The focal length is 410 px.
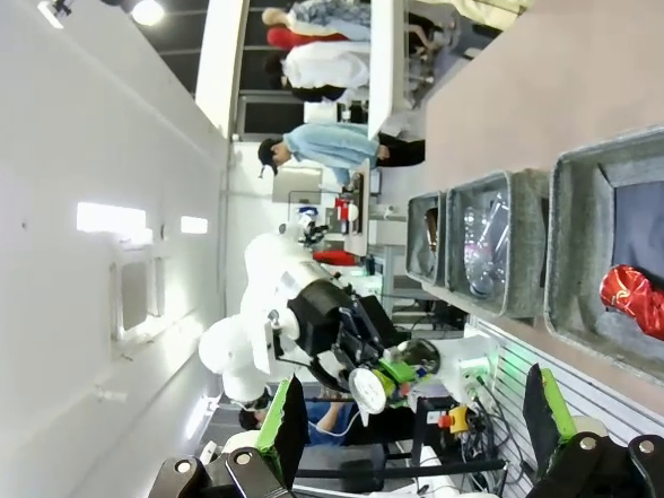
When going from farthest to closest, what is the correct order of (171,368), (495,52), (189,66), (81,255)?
(189,66) → (171,368) → (81,255) → (495,52)

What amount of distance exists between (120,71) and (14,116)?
1.341 meters

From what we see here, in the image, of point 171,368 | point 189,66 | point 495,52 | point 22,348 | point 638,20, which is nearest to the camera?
point 638,20

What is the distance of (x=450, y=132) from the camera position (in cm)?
104.2

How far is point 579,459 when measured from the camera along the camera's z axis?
0.239 feet

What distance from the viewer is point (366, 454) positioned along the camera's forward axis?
10.864ft

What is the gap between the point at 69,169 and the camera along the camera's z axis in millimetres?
2086

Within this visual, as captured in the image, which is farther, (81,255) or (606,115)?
(81,255)

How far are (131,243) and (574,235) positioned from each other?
3219 mm

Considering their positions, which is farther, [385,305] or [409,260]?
[385,305]

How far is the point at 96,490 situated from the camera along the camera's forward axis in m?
2.005

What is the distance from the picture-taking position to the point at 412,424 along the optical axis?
2.568 metres

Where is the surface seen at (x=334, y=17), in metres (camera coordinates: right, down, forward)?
(0.024, -2.080, 3.307)

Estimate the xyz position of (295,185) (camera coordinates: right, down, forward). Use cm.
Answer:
(-57.9, -100.1, 644.4)

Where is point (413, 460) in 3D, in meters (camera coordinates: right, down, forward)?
(0.567, 1.454, 2.553)

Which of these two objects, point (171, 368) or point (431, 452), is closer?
point (431, 452)

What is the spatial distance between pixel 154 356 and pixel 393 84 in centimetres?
297.9

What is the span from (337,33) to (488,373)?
3.538 meters

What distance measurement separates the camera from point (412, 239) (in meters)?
1.133

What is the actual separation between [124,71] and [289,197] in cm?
391.3

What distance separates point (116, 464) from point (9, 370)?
4.402 feet

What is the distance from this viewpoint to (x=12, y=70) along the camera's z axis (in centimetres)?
141.8

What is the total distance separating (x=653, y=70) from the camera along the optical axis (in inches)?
12.85
